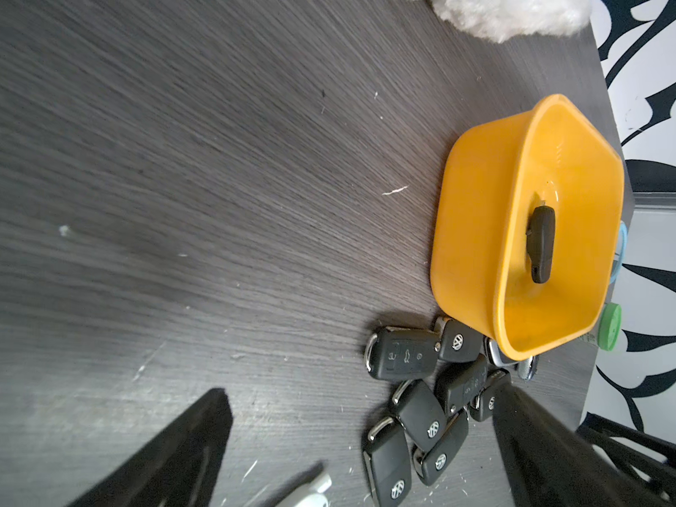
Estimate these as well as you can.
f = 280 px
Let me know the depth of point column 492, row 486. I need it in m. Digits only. 0.343
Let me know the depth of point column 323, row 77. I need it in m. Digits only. 0.152
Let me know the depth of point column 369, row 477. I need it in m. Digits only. 0.217
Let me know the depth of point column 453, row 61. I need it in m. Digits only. 0.205
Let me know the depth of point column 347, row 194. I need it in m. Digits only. 0.171
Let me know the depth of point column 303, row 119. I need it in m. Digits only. 0.150
